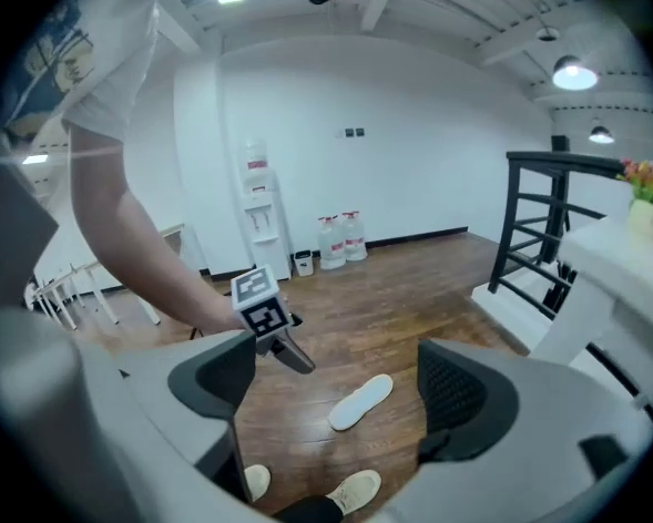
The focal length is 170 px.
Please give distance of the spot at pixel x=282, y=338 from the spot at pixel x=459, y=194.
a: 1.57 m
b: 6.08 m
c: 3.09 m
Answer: c
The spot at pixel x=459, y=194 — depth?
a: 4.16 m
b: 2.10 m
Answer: b
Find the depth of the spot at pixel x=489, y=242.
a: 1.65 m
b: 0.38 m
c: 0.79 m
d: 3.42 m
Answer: a
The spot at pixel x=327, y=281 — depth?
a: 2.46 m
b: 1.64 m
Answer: b
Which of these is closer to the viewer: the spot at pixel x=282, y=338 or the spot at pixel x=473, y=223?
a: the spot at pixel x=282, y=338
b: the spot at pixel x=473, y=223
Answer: a
